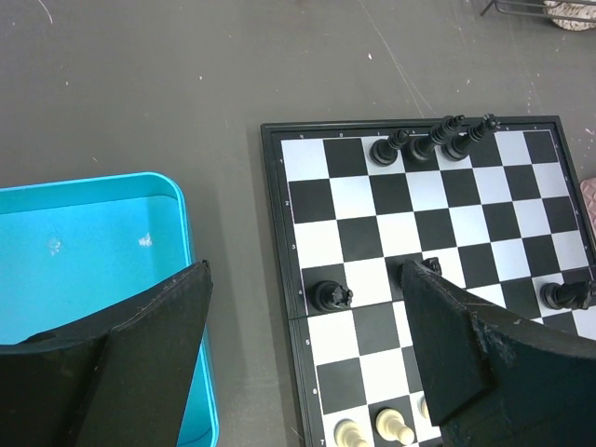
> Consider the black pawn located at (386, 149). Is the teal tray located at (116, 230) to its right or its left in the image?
Left.
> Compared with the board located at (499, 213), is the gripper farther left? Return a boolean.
True
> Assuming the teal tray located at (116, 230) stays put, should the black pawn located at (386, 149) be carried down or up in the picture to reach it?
Down.
